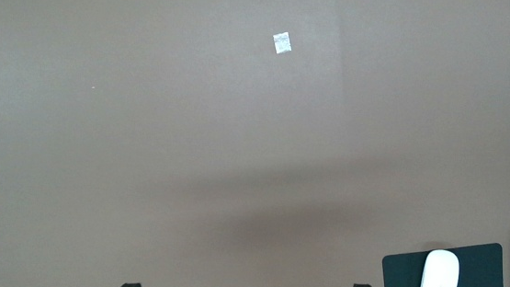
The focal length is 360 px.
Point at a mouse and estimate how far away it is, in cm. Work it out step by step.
Location: (439, 279)
Endpoints: (422, 277), (458, 283)
Size in the image = sqrt((458 - 422)^2 + (283 - 277)^2) = 36 px
Actual size: about 6.1 cm
Depth = focal length * actual size / size in the image = 360 * 6.1 / 36 = 61.0 cm
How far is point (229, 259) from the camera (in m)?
0.64
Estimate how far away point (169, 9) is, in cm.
56.6
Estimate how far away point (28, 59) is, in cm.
58.9
